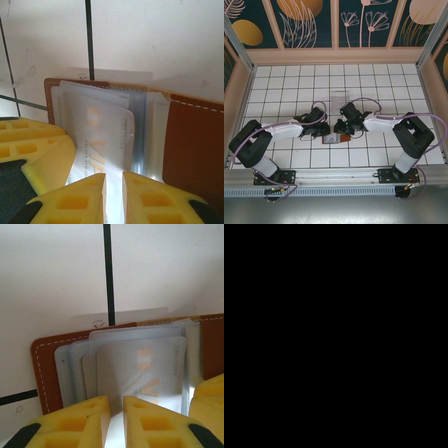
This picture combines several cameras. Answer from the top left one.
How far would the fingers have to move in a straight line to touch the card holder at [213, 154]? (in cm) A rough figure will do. 5
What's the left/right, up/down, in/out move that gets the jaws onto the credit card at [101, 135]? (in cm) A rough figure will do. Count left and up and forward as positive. [1, 1, 2]
